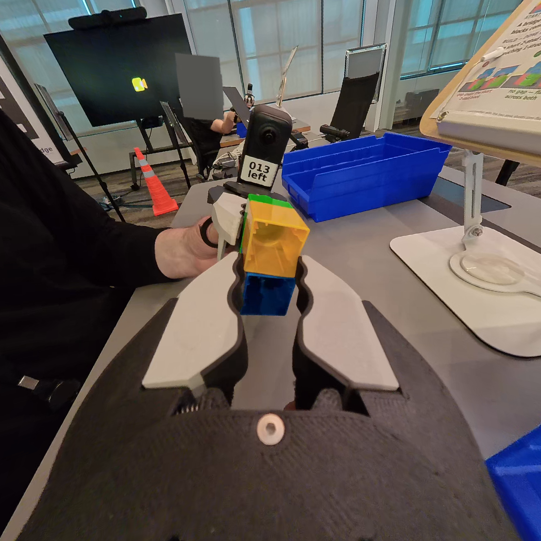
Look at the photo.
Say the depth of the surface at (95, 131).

Approximately 425.0 centimetres

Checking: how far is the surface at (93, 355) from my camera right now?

Approximately 28.9 centimetres

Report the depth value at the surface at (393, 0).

Approximately 356.1 centimetres

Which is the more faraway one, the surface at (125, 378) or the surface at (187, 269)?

The surface at (187, 269)

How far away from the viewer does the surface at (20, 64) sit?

Approximately 377.5 centimetres

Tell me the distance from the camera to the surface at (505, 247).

Approximately 33.1 centimetres

